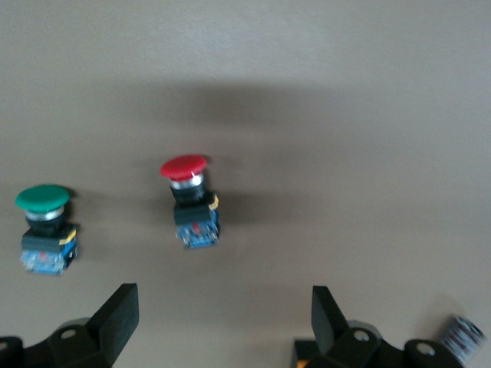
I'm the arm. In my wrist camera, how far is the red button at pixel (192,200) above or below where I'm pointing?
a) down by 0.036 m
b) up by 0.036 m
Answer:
b
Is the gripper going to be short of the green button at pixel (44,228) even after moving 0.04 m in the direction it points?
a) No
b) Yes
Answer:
b
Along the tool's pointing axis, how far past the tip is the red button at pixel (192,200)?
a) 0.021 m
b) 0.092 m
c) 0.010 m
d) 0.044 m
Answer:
b
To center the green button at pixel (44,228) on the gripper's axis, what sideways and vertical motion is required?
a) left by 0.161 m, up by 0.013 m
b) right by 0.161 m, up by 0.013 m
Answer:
a
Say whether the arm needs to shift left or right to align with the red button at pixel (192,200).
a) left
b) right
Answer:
a
